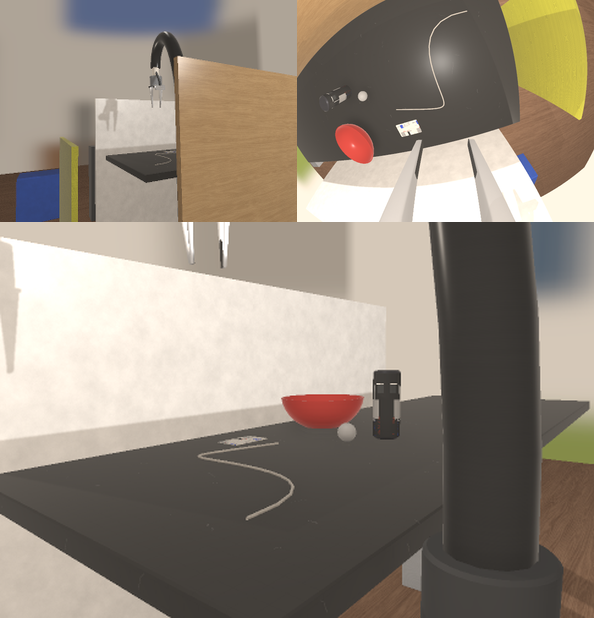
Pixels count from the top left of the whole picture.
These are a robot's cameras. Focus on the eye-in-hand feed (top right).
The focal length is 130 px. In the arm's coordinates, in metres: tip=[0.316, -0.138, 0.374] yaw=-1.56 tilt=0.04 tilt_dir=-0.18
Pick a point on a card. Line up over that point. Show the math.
Card: at (409, 128)
Going straight down, the gripper lands at: (443, 83)
Gap right in the image: about -0.130 m
Gap up in the image: about -0.161 m
Image right, in the arm's axes = (cos(yaw), sin(yaw)) = (cos(-1.56), sin(-1.56)) = (0.011, -1.000)
Image up, in the arm's axes = (-sin(yaw), cos(yaw)) = (1.000, 0.011)
Move = gap right * image right + gap up * image up = -0.130 * (0.011, -1.000) + (-0.161) * (1.000, 0.011) = (-0.162, 0.128) m
Target = tip + move = (0.316, -0.138) + (-0.162, 0.128) = (0.154, -0.010) m
Length of the move = sqrt((-0.162)^2 + 0.128^2) = 0.206 m
Lined up to begin with (within 0.02 m)? 0.206 >= 0.02, so no
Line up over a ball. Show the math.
Ball: at (362, 95)
Going straight down, the gripper lands at: (443, 83)
Gap right in the image: about -0.272 m
Gap up in the image: about -0.020 m
Image right, in the arm's axes = (cos(yaw), sin(yaw)) = (cos(-1.56), sin(-1.56)) = (0.011, -1.000)
Image up, in the arm's axes = (-sin(yaw), cos(yaw)) = (1.000, 0.011)
Move = gap right * image right + gap up * image up = -0.272 * (0.011, -1.000) + (-0.020) * (1.000, 0.011) = (-0.023, 0.272) m
Target = tip + move = (0.316, -0.138) + (-0.023, 0.272) = (0.293, 0.134) m
Length of the move = sqrt((-0.023)^2 + 0.272^2) = 0.273 m
Lined up to begin with (within 0.02 m)? 0.273 >= 0.02, so no
